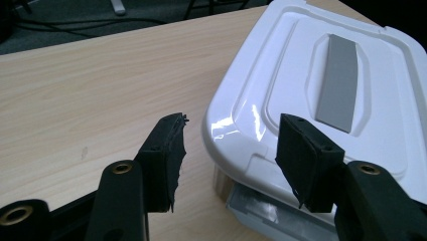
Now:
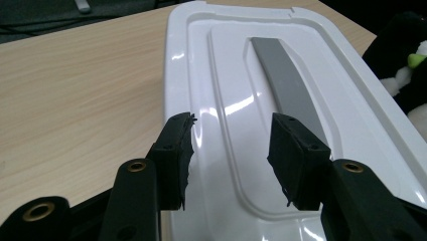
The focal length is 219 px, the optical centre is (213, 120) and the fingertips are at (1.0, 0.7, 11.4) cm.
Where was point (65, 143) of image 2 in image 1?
[137, 135]
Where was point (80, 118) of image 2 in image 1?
[148, 114]
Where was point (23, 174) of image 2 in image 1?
[103, 160]
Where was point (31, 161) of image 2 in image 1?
[109, 149]
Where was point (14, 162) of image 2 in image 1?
[95, 148]
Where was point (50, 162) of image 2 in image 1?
[125, 151]
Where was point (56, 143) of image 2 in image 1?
[129, 134]
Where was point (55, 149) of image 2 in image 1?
[129, 139]
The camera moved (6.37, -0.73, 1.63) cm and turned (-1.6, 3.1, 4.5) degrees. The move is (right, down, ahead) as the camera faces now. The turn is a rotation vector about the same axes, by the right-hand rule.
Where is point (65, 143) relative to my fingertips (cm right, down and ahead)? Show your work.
Match in image 1: (137, 135)
Lens distortion: small
Without the rotation = (137, 135) rotated by (1.6, -3.1, -4.5) degrees = (125, 136)
Disparity in x = 125 - 65 = 60 px
Pixels from centre = 125 - 213 = -88 px
Depth = (focal length × move right - pixels from centre × move ahead) / disparity = (219 × 6.37 - (-88) × 1.63) / 60 = (1395.03 - (-143.44)) / 60 = 1538.47 / 60 = 25.6 cm
Right of the camera = (x - centre x) × depth / focal length = (65 - 213) × 25.6 / 219 = -17.3 cm
Down from the camera = (y - centre y) × depth / focal length = (143 - 120) × 25.6 / 219 = 2.7 cm
Offset = (right, down, depth) - fingertips = (-17.3, 2.7, 25.6) - (1.0, 0.7, 11.4) = (-18.3, 2.0, 14.2) cm
Between the fingers? no
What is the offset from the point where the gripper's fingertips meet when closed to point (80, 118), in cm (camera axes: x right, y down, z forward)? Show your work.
Match in image 1: (148, 114)
Lens distortion: small
Without the rotation = (148, 114) rotated by (1.6, -3.1, -4.5) degrees = (134, 113)
Disparity in x = 134 - 80 = 54 px
Pixels from centre = 134 - 213 = -79 px
Depth = (focal length × move right - pixels from centre × move ahead) / disparity = (219 × 6.37 - (-79) × 1.63) / 54 = (1395.03 - (-128.77)) / 54 = 1523.8 / 54 = 28.2 cm
Right of the camera ≈ -17.3 cm
Down from the camera ≈ -0.2 cm
Offset = (right, down, depth) - fingertips = (-17.3, -0.2, 28.2) - (1.0, 0.7, 11.4) = (-18.3, -0.9, 16.8) cm
Between the fingers? no
